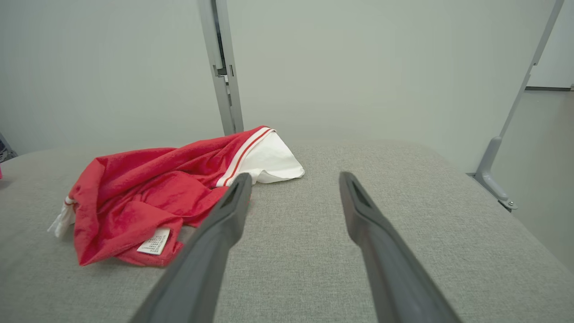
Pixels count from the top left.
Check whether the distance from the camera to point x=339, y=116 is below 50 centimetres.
no
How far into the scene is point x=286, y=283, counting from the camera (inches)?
8.8 inches
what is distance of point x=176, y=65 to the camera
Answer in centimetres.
70.5 centimetres
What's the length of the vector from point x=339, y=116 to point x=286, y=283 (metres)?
0.651 metres
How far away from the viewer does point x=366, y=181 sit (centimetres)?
36.0 centimetres
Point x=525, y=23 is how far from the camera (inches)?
24.4 inches
